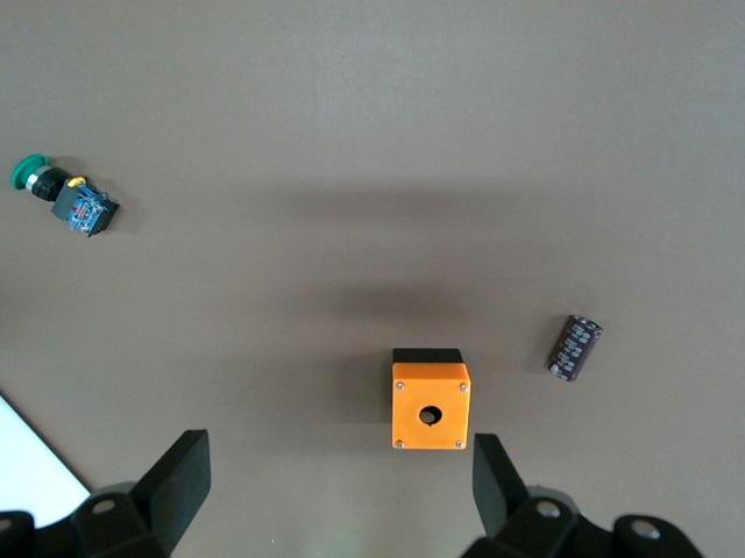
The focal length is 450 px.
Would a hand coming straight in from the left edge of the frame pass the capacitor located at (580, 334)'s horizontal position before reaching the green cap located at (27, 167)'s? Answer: no
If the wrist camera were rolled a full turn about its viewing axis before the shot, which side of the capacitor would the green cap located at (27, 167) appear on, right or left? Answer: left
